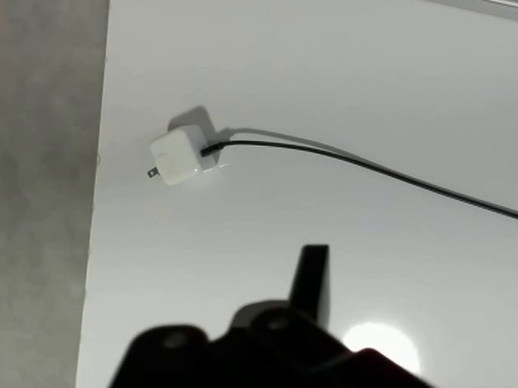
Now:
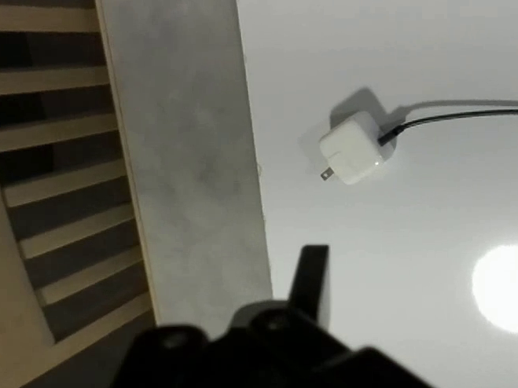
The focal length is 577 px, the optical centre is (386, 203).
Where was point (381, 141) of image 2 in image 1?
[203, 152]
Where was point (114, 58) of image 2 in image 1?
out of view
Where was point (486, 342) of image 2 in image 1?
hidden
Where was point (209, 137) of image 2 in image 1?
[60, 122]
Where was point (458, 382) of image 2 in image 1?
out of view
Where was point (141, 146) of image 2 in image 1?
out of view
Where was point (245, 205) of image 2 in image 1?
[79, 191]
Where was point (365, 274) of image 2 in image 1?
[172, 273]
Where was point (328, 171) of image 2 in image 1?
[154, 170]
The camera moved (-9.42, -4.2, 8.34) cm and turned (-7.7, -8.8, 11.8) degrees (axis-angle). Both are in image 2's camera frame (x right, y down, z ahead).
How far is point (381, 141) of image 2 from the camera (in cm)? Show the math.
In image 1: (203, 152)
Lens distortion: small
Corrected for the turn = (203, 152) rotated by (7.7, 8.8, -11.8) degrees = (280, 105)
Parallax in x = 280 - 381 = -101 px
Pixels from centre = 280 - 386 = -106 px
Depth = (focal length * move right - pixels from centre * move ahead) / parallax = (577 * (-9.42) - (-106) * 8.34) / (-101) = (-5435.34 - (-884.04)) / (-101) = -4551.3 / (-101) = 45.1 cm
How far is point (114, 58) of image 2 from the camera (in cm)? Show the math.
In image 1: out of view, so can't triangulate
Estimated depth ~ 56.2 cm
